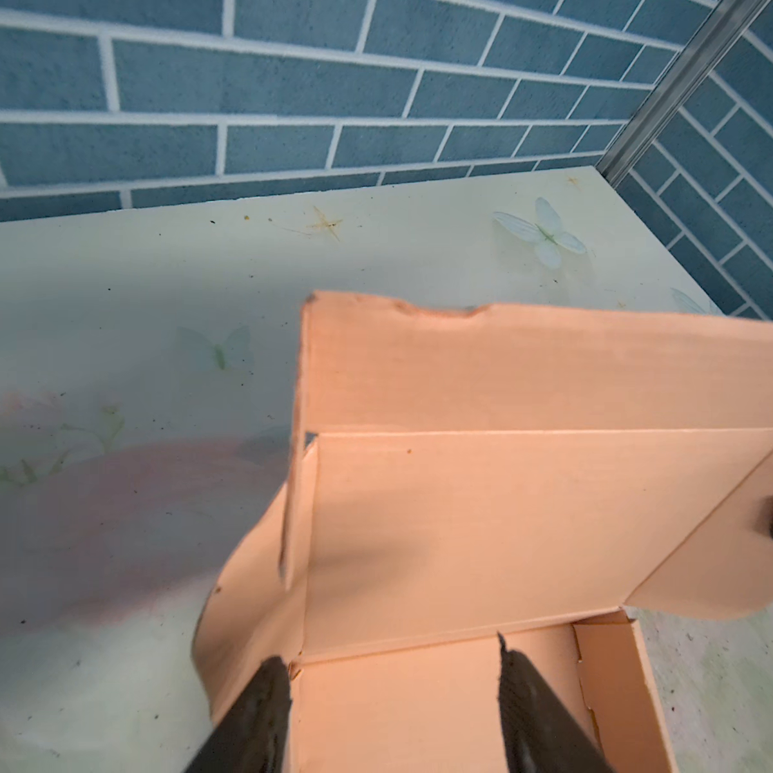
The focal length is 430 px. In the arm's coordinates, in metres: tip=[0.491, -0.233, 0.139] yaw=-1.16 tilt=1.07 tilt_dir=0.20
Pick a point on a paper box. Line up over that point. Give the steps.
Paper box: pixel (547, 465)
Where the gripper would land: (291, 685)
Offset right in the image ≈ 0.040 m
Offset up in the image ≈ 0.044 m
Image right, in the arm's axes = (cos(yaw), sin(yaw)) = (cos(-1.16), sin(-1.16)) = (0.399, -0.917)
Image up, in the arm's axes = (-sin(yaw), cos(yaw)) = (0.917, 0.399)
Move = offset right · image right + offset up · image up = 0.040 · (0.399, -0.917) + 0.044 · (0.917, 0.399) = (0.056, -0.019) m
New position = tip + move = (0.491, -0.233) + (0.056, -0.019) = (0.547, -0.252) m
Distance to move = √(0.056² + (-0.019)²) = 0.059 m
Already lined up (within 0.02 m)? 0.059 ≥ 0.02, so no
